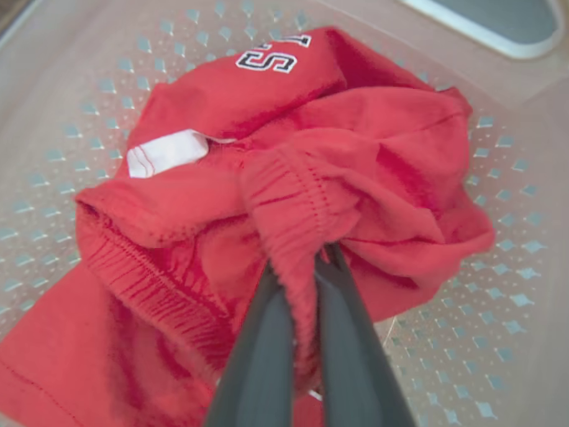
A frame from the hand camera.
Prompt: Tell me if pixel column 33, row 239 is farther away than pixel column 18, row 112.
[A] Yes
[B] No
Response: A

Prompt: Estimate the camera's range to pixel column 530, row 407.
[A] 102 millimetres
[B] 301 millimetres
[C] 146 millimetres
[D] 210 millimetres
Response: A

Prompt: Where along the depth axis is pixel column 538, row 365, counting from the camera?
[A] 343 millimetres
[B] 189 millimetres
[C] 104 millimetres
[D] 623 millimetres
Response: C

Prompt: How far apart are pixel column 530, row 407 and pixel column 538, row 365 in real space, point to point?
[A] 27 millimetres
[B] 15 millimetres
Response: B

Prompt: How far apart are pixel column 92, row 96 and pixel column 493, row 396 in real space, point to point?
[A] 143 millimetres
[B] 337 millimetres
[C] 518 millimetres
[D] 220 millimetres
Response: D

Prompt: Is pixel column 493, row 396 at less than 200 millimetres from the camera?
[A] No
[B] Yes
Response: B

